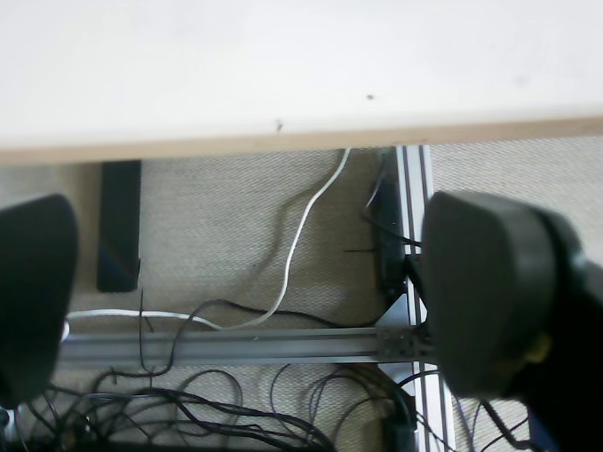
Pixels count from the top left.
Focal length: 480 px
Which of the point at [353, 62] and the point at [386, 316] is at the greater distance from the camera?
the point at [386, 316]
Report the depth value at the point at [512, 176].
roughly 103 cm
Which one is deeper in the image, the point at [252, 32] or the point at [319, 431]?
the point at [319, 431]
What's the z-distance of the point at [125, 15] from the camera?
roughly 20 cm
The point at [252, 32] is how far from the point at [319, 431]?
roughly 82 cm
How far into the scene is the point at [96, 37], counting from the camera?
roughly 20 cm
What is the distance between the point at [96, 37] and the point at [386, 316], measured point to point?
roughly 75 cm
